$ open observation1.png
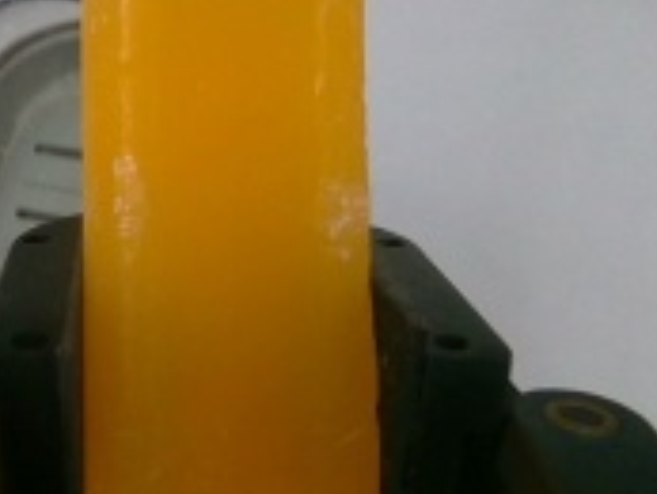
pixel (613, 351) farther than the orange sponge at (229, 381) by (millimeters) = 150
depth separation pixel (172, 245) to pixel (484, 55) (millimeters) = 158
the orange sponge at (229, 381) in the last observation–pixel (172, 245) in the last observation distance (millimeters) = 16
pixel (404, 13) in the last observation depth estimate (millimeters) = 244
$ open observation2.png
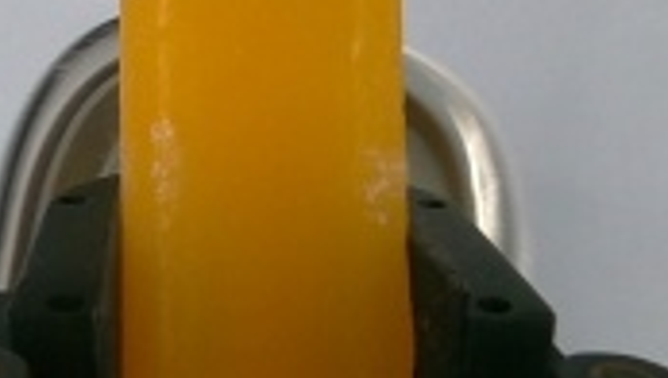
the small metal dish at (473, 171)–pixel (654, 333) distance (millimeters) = 53
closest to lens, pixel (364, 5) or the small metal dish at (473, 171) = pixel (364, 5)
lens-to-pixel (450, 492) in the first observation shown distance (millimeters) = 87
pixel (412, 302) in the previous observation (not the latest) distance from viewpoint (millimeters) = 93
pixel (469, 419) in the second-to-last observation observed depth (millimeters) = 85
